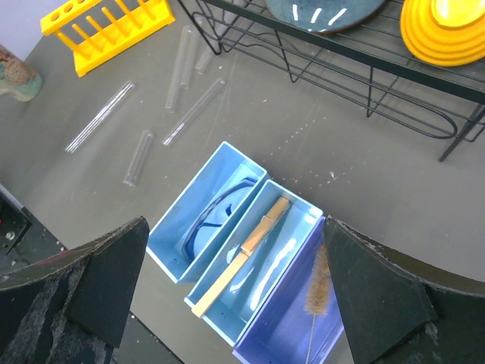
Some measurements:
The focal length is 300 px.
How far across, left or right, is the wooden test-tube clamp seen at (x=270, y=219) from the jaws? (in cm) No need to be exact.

For the wooden test-tube clamp seen at (x=270, y=219): 4 cm to the right.

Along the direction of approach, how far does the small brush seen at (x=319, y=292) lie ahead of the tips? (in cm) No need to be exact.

Something like 3 cm.

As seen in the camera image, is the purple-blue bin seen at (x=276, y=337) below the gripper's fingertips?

Yes.

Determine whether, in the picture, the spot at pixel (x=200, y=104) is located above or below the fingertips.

The spot at pixel (x=200, y=104) appears above the fingertips in the picture.

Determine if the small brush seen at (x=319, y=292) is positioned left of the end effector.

no

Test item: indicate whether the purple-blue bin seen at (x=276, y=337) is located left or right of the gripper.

My answer: right.

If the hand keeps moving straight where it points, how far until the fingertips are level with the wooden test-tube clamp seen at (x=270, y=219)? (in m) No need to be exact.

0.12 m in the pointing direction.

